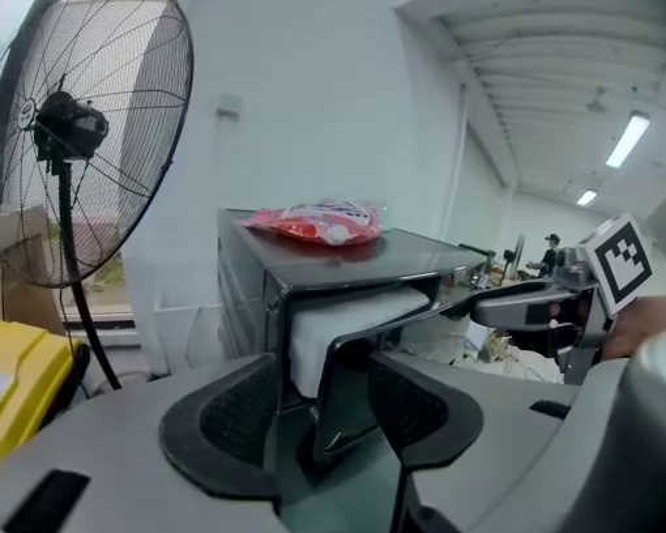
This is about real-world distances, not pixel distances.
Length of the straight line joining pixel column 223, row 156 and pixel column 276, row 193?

About 274 mm apart.

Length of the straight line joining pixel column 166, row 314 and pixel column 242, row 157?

About 663 mm apart.

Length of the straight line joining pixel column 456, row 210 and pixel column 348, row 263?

About 2708 mm apart.

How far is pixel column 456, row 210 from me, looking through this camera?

The depth is 2262 mm.

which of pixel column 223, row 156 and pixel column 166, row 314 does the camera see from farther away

Pixel column 223, row 156 is the more distant one.

